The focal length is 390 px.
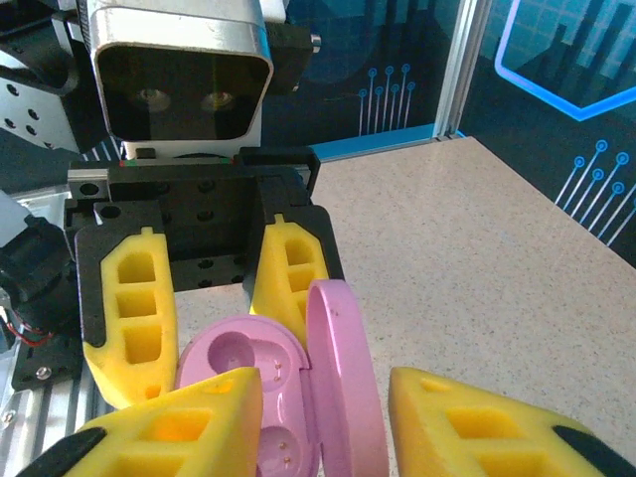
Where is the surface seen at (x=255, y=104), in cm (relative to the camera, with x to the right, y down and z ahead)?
(-1.8, -4.0, 11.2)

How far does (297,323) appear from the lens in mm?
129

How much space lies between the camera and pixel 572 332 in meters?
0.49

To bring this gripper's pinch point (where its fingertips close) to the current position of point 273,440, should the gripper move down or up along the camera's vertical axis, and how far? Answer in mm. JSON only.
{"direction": "down", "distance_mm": 18}

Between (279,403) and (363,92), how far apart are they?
77.9 cm

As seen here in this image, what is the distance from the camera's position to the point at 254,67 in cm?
9.7

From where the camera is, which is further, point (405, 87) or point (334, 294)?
point (405, 87)

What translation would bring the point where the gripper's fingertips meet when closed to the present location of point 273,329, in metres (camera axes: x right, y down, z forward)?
(-0.015, -0.009, 0.024)

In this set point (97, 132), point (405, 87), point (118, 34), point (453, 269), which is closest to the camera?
point (118, 34)

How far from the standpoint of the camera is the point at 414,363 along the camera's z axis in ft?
1.50

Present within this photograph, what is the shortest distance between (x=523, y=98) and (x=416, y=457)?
779mm

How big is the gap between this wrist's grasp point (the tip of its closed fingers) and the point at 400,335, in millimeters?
414

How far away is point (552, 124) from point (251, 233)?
2.209ft

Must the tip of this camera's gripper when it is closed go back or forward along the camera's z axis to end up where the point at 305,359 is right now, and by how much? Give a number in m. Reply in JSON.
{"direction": "forward", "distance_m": 0.023}

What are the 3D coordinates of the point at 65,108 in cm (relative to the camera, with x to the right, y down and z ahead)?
(-12.9, -6.8, 19.5)

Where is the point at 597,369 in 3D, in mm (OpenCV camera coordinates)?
(327, 149, 453)

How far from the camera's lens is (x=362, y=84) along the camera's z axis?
0.78 metres

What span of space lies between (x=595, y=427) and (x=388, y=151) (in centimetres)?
56.7

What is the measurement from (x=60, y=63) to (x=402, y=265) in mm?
473

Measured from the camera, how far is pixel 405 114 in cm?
86.5

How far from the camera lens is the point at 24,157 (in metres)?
0.66

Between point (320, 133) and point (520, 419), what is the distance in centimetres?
80.4

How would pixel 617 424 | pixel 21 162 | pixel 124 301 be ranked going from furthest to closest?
pixel 21 162 > pixel 617 424 > pixel 124 301

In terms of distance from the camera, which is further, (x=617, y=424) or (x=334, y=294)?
(x=617, y=424)

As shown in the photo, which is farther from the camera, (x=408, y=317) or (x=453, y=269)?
(x=453, y=269)

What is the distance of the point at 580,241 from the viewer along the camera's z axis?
0.61 meters

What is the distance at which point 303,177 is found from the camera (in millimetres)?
170
